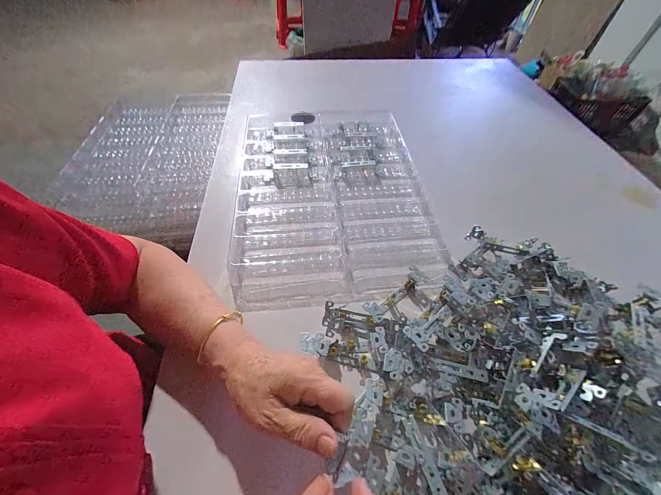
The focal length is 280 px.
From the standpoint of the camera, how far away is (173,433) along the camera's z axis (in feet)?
0.986

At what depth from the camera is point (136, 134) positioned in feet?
2.554

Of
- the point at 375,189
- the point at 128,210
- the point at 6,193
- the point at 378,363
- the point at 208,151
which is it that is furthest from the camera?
the point at 208,151

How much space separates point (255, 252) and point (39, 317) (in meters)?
0.268

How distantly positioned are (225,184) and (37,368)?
1.383 ft

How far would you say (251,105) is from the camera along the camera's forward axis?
78.6 centimetres

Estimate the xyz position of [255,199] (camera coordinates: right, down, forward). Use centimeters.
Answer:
(-14.1, -9.1, 52.9)

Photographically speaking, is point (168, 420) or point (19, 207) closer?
point (19, 207)

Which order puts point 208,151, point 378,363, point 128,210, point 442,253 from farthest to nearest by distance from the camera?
point 208,151 > point 128,210 > point 442,253 > point 378,363

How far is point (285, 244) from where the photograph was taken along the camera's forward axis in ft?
1.527

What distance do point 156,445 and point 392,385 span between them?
0.265 meters

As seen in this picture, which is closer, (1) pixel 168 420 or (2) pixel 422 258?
(1) pixel 168 420

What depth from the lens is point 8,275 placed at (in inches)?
7.98

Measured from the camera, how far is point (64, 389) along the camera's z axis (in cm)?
19.2

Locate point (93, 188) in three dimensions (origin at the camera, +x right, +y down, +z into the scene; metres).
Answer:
(-0.559, -0.138, 0.660)

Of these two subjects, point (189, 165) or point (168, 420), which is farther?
point (189, 165)

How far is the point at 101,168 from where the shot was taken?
68.8cm

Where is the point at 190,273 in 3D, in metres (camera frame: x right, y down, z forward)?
(-0.188, 0.035, 0.375)

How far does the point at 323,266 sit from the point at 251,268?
0.112 m

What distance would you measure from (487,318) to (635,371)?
0.464 ft

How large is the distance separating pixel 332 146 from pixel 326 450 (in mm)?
583

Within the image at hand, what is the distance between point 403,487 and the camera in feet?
0.904

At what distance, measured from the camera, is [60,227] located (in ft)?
0.847
